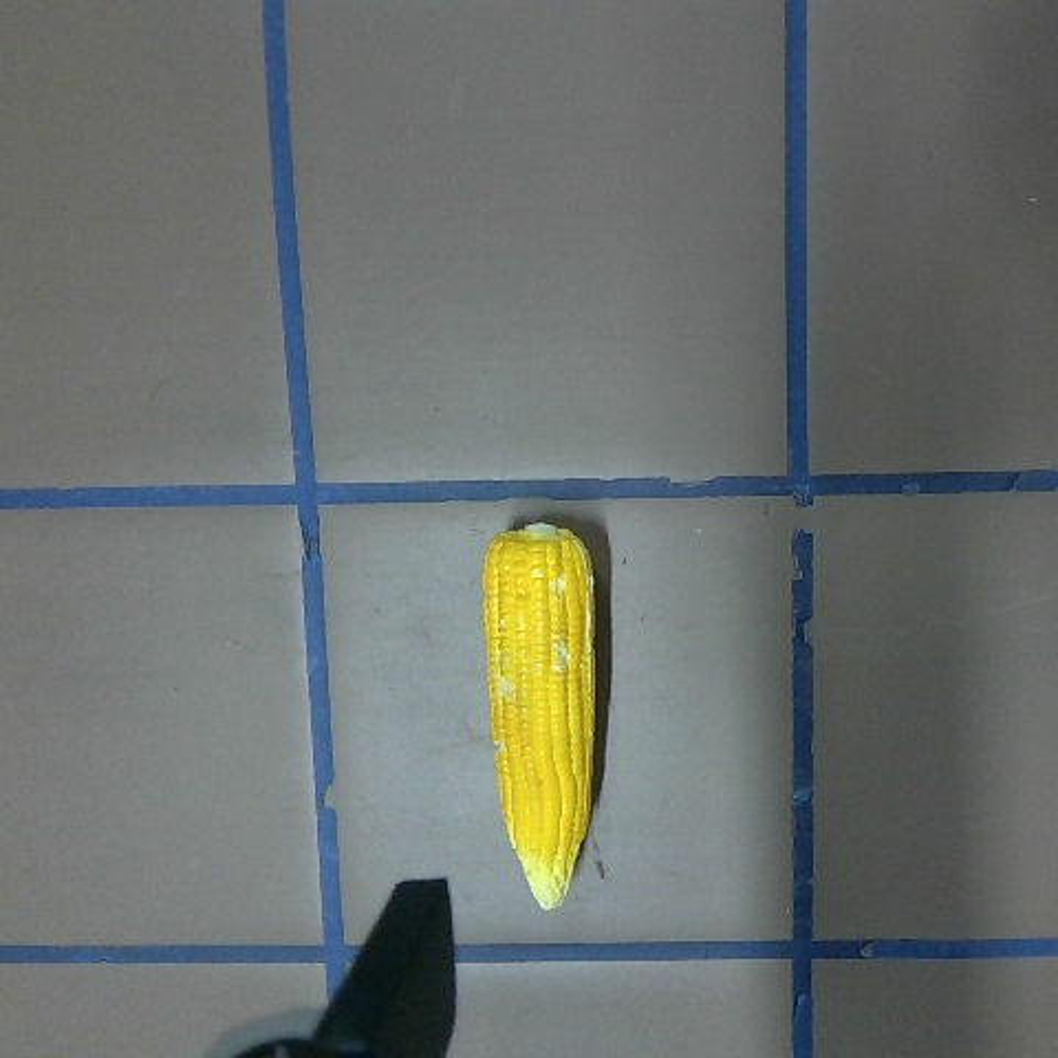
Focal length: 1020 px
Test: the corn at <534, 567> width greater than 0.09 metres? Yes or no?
No.

